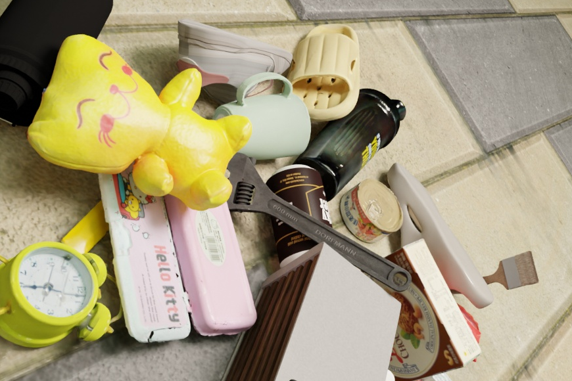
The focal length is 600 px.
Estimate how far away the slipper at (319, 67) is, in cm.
89.0
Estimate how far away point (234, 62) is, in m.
0.743
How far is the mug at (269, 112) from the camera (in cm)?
75.0
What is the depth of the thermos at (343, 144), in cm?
86.1
